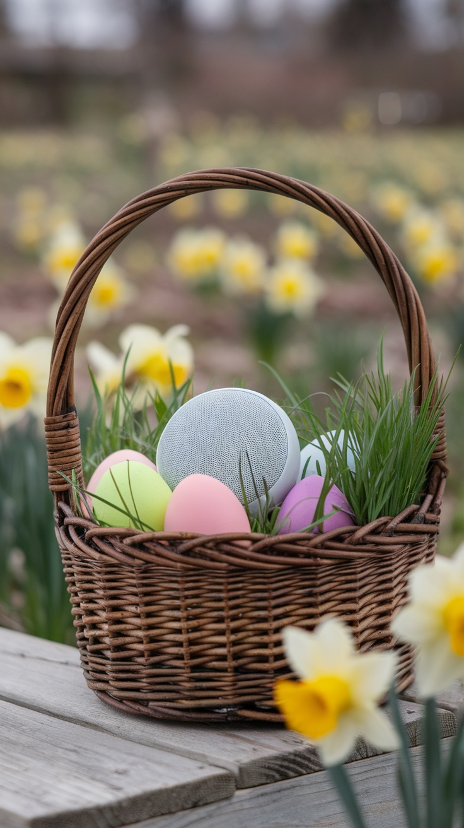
Can you estimate how far the green pastel egg seen at (132, 496) is from the white egg seen at (318, 455)? Measure in inches. Leave out the unit.

6.1

Can you estimate how far the purple pastel egg seen at (307, 505) is from the spot at (230, 640)? Measure in inches. Leave out the unit.

4.2

Can you estimate how far the woven basket handle seen at (201, 185) is from the wicker basket seen at (219, 583)? Measure in inches. Leave out the unit.

10.6

Can you estimate how far the easter egg seen at (204, 507) is from the spot at (26, 535)? Measure in inches. Leave out the unit.

13.8

